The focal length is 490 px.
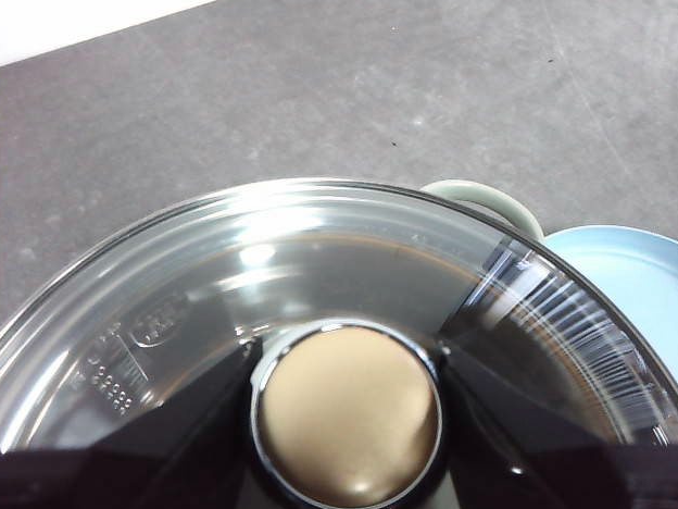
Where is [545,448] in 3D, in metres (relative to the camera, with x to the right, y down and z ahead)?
(0.032, 0.030, 0.076)

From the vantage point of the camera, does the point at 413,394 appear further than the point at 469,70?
No

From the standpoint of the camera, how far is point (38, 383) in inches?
5.91

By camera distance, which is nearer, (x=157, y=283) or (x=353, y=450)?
(x=353, y=450)

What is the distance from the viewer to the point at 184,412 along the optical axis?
91mm

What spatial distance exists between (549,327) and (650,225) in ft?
0.972

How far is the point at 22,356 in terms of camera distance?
0.490ft

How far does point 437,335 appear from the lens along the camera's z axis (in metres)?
0.174

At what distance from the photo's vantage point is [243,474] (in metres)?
0.110

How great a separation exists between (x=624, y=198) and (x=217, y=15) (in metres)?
0.448

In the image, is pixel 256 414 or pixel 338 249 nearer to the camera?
pixel 256 414

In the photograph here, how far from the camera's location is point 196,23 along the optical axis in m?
0.533

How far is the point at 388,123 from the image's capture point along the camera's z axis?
0.453m

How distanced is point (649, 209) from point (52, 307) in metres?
0.430

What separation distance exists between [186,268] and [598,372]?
0.465 ft

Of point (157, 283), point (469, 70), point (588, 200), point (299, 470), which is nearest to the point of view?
point (299, 470)

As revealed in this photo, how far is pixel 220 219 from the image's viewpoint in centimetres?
17.7

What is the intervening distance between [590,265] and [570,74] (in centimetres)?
24.8

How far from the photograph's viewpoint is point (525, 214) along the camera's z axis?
9.56 inches

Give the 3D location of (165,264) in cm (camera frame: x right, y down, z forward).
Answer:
(-6.0, 0.4, 17.1)

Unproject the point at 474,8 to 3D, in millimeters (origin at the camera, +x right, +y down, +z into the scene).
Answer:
(157, -287, 574)

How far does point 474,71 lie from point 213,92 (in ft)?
0.858

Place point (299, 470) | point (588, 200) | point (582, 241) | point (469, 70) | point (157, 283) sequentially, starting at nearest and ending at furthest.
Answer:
1. point (299, 470)
2. point (157, 283)
3. point (582, 241)
4. point (588, 200)
5. point (469, 70)
